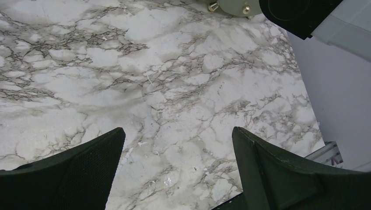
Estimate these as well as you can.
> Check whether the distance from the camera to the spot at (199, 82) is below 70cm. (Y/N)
Y
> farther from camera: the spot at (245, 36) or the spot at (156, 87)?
the spot at (245, 36)
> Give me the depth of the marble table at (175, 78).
43.6cm
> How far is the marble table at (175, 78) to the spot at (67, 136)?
24.0cm
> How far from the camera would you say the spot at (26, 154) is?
28.6cm
